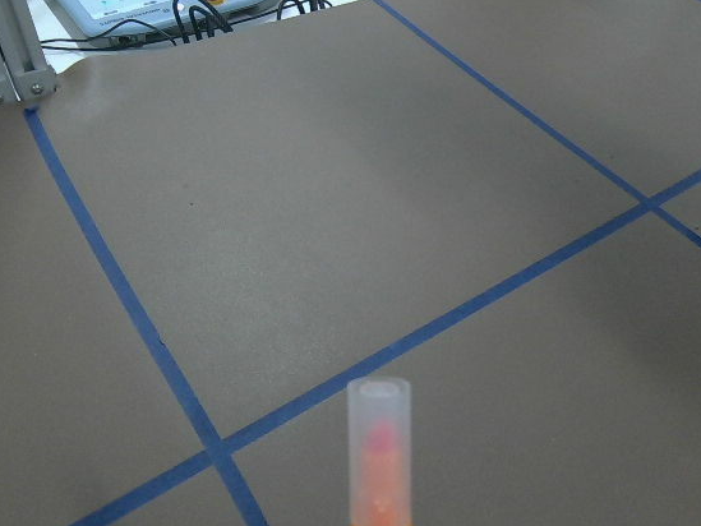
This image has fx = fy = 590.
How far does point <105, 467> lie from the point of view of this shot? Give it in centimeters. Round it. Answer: Point <105, 467> sits about 32 cm away.
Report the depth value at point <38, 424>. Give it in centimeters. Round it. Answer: The camera is 33 cm from point <38, 424>.
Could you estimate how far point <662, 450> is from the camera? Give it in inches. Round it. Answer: Close to 14 in.
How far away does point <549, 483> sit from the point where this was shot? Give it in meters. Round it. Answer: Around 0.34 m.
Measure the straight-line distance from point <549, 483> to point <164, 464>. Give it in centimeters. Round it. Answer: Roughly 21 cm in a straight line.
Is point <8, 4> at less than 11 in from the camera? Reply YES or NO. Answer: NO
